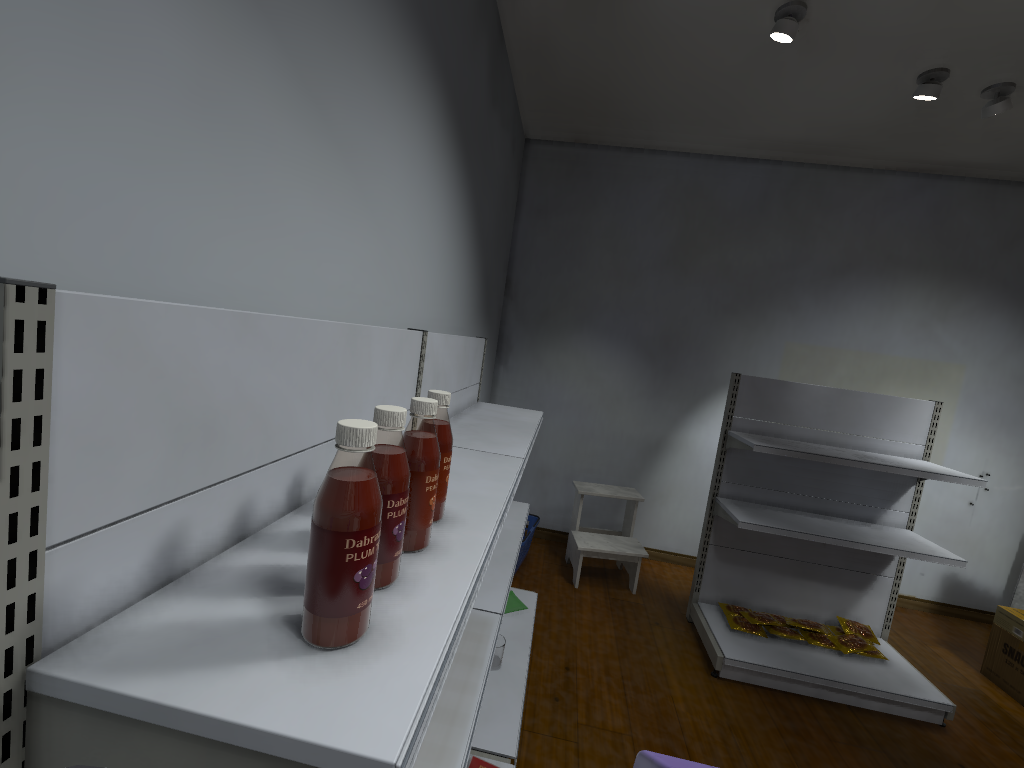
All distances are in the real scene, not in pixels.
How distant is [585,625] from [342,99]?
2255mm

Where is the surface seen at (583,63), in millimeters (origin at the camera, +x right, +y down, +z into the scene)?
(326, -1463, 2036)

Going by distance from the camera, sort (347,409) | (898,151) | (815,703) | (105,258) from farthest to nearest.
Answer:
(898,151)
(815,703)
(347,409)
(105,258)

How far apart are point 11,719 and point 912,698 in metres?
2.663

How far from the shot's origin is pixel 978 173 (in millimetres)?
2514

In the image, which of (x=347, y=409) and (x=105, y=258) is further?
(x=347, y=409)

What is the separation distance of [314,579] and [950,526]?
12.283 ft

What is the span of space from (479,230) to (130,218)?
1.649m

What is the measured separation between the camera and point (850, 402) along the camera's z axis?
2121 mm

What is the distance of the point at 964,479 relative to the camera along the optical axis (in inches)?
70.70

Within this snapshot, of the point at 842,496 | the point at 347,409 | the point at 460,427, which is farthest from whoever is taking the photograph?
the point at 842,496

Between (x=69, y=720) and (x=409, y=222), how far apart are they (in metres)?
1.115

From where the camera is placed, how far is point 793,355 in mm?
2761

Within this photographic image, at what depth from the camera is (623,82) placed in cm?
213.5

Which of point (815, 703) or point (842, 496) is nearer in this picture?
point (815, 703)

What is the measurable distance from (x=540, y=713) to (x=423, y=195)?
5.887 ft

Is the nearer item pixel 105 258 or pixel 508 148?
pixel 105 258

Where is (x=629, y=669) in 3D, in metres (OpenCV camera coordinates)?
(0.499, 1.213, 1.895)

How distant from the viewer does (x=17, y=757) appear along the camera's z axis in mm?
360

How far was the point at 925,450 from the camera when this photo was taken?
2.092m

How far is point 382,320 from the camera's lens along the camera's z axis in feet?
3.730

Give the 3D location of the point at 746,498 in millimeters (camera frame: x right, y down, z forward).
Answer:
(1165, 569, 2217)

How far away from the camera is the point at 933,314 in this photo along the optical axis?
2.645m
